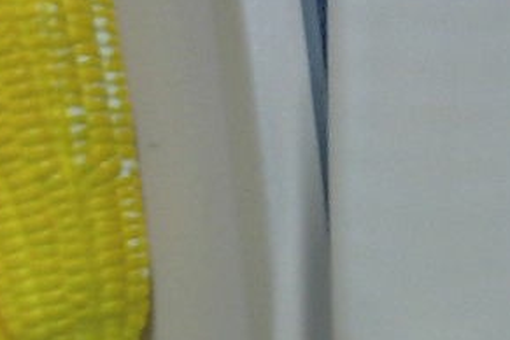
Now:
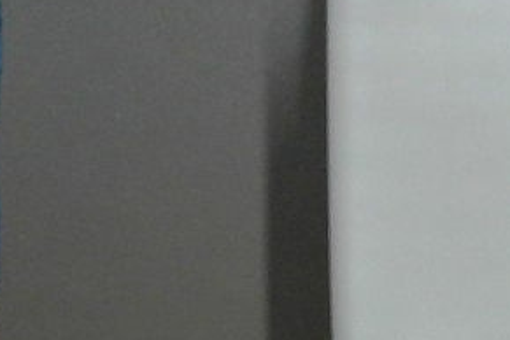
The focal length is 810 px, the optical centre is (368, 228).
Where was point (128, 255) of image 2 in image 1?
hidden
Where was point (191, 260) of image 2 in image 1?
hidden
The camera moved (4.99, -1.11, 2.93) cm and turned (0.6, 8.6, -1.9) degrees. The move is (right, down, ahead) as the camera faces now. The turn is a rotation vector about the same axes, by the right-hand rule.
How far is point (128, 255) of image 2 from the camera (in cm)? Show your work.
Match in image 1: hidden, so can't triangulate
Estimated depth ≈ 21.3 cm
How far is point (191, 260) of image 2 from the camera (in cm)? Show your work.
Match in image 1: hidden, so can't triangulate
Estimated depth ≈ 21.2 cm
